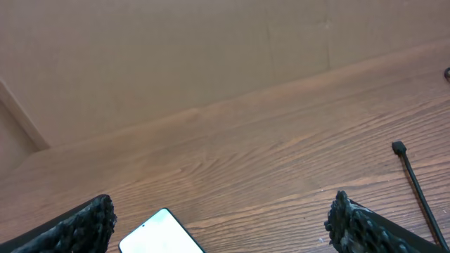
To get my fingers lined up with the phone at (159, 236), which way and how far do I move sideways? 8.1 cm left
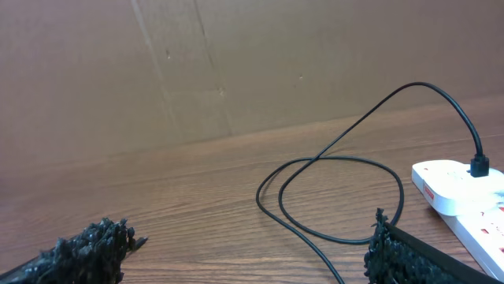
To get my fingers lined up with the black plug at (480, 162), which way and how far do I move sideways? 23.0 cm right
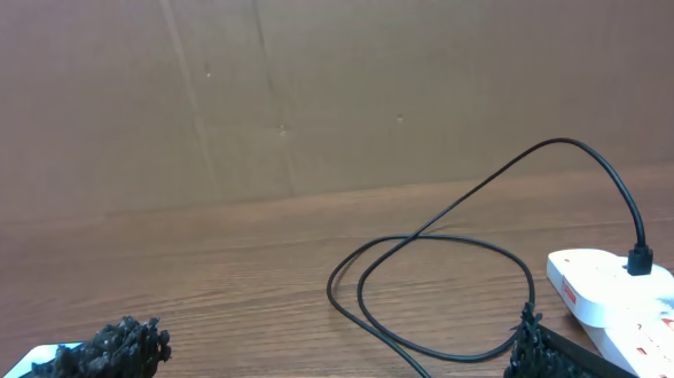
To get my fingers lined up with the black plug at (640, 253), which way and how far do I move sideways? 21.7 cm right
